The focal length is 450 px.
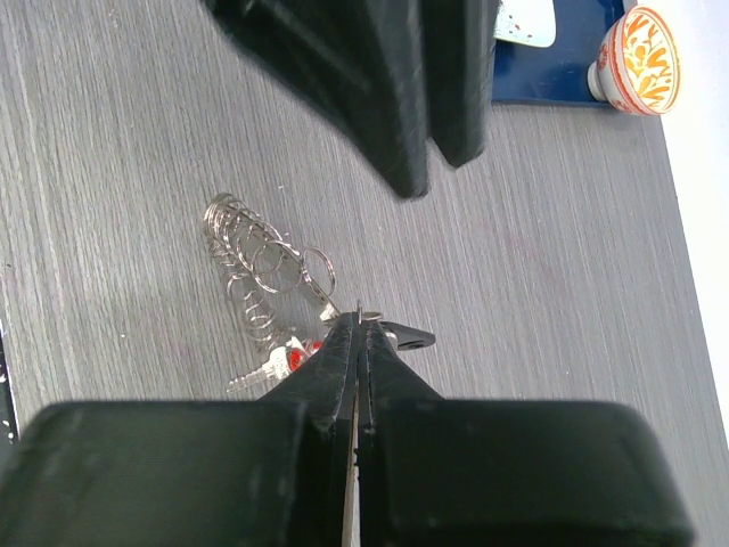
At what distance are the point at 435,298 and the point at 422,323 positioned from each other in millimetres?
25

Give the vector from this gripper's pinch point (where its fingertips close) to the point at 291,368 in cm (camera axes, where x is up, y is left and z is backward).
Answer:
(-4.8, 4.9, -15.9)

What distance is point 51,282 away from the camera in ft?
0.827

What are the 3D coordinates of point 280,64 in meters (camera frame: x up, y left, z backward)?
(0.061, 0.025, -0.129)

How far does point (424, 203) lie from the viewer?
1.239 ft

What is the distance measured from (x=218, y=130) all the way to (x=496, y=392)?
31.0 cm

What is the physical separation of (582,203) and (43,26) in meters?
0.478

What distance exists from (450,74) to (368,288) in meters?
0.233

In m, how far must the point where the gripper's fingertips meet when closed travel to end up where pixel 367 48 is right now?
0.084

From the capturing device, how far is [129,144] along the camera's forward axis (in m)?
0.278

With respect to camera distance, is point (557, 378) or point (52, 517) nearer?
point (52, 517)

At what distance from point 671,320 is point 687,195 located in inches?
6.72

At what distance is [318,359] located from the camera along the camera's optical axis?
0.101 m

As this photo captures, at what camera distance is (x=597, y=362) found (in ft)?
1.504

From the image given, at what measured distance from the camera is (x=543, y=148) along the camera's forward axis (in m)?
0.455

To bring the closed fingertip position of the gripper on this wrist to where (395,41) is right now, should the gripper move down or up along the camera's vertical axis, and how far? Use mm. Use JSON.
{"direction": "up", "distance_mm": 70}

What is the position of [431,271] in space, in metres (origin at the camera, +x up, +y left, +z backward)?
(0.001, -0.054, -0.374)

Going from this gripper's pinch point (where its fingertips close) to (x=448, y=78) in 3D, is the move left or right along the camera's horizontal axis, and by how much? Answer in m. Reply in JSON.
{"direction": "right", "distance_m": 0.026}

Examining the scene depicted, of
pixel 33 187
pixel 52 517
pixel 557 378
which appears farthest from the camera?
pixel 557 378

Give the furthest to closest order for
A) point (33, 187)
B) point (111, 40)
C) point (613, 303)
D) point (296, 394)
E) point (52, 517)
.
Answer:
point (613, 303)
point (111, 40)
point (33, 187)
point (296, 394)
point (52, 517)

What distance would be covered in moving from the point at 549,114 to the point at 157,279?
0.409 meters

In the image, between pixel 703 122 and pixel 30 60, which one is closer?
pixel 30 60

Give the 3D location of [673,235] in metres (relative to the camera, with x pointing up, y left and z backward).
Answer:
(0.047, -0.381, -0.548)

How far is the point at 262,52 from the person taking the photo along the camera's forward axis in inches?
5.10

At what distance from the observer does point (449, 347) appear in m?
0.375

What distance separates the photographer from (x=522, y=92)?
44.5cm

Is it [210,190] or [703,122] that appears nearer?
[210,190]
